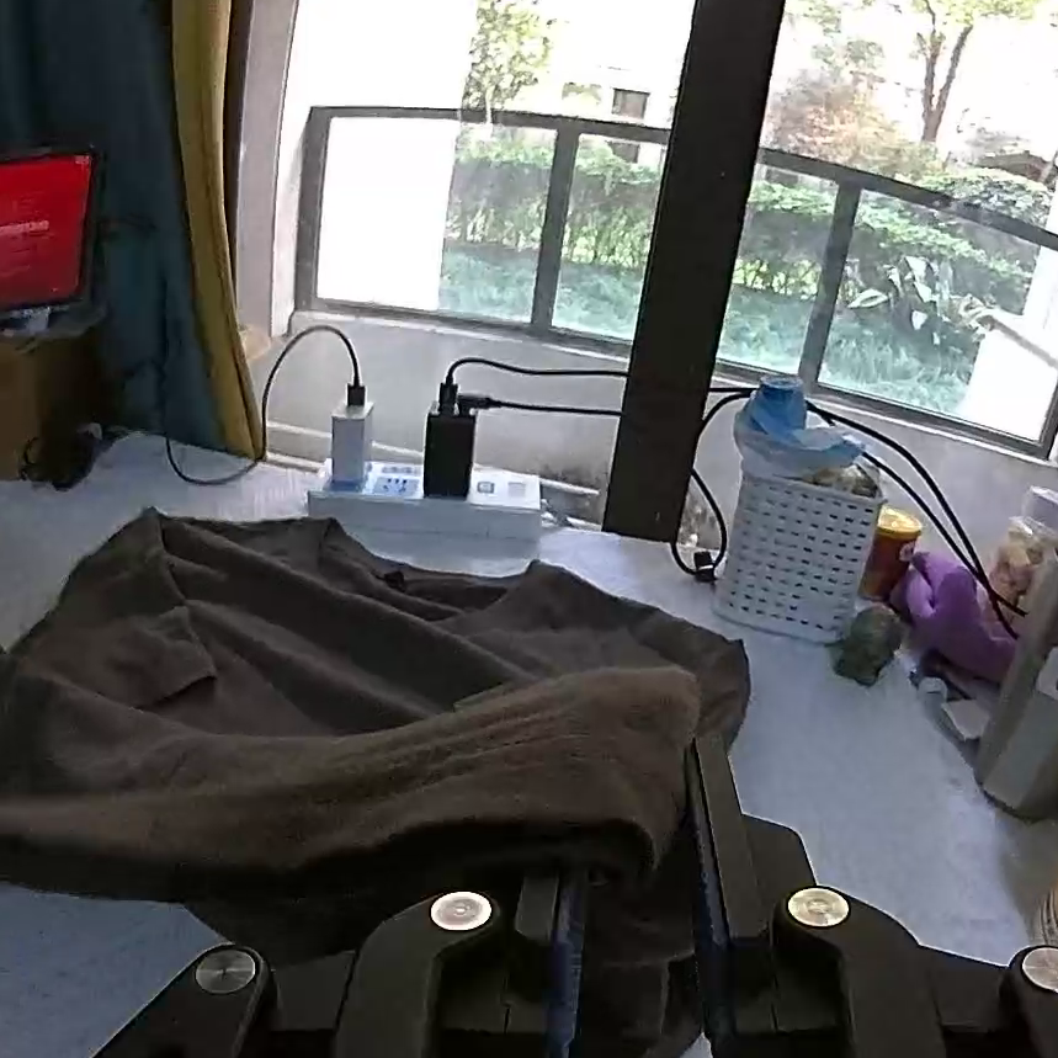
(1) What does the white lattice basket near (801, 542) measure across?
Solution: The white lattice basket near (801, 542): about 9.2 centimeters.
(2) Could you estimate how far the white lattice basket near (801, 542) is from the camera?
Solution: Close to 49.6 centimeters.
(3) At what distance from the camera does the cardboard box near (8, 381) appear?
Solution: Close to 47.5 centimeters.
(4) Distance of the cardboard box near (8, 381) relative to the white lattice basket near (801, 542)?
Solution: My estimate is 66.4 centimeters.
